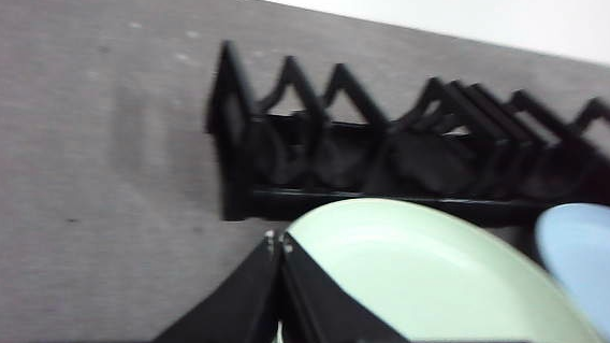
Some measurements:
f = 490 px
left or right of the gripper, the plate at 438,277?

right

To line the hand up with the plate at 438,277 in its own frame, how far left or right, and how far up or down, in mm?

106 right and 122 down

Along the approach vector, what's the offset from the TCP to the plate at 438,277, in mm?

161

